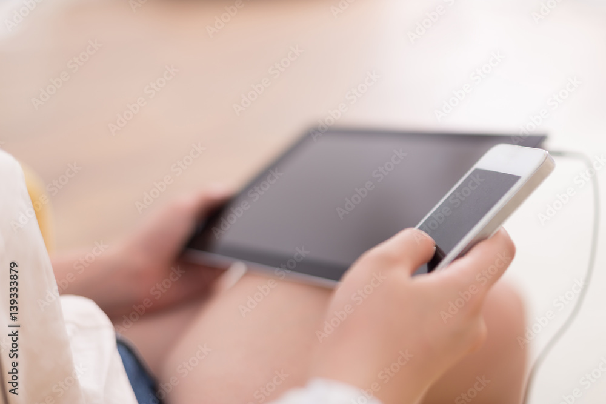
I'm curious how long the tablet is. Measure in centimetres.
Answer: 24.6cm.
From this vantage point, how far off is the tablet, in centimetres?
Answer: 46.2cm.
